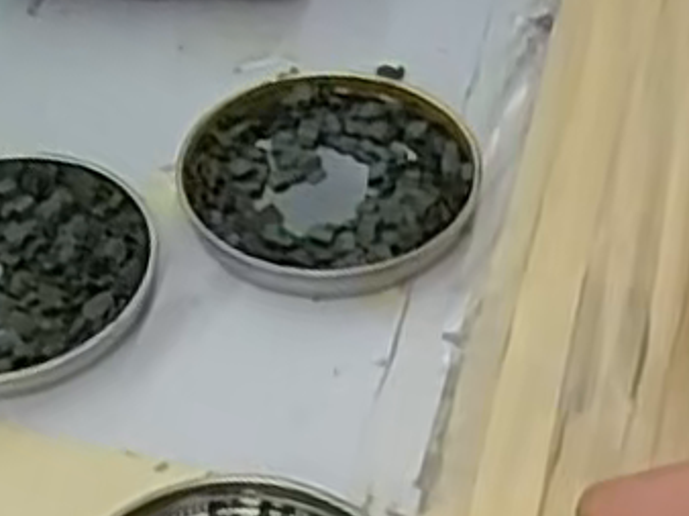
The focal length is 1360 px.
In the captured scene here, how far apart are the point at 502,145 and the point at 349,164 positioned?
44 millimetres

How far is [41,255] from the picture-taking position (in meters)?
0.35

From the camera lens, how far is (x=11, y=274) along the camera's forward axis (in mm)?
348

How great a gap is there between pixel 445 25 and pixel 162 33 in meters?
0.09

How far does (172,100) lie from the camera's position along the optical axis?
0.43 m

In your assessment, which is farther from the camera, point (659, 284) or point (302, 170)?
point (302, 170)

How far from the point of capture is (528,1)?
17.06 inches

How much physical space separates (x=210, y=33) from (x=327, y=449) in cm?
15.9

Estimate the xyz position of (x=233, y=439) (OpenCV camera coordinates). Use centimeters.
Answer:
(-2.6, 4.2, 31.7)

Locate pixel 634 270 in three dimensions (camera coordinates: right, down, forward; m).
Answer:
(0.071, 0.003, 0.343)

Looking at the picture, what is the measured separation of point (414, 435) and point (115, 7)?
189 millimetres

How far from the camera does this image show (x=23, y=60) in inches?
17.39

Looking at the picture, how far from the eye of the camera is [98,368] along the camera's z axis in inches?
12.81

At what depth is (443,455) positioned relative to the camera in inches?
12.28

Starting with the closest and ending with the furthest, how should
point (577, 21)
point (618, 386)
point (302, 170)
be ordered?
point (618, 386) < point (302, 170) < point (577, 21)

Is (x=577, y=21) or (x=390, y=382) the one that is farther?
(x=577, y=21)

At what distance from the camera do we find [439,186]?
1.178 ft

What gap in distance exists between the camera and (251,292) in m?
0.35

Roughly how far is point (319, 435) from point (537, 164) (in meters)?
0.10

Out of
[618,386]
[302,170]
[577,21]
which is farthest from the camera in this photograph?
[577,21]

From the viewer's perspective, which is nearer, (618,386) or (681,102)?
(618,386)

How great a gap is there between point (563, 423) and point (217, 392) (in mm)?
81

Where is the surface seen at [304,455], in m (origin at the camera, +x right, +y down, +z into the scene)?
(-0.009, 0.045, 0.314)
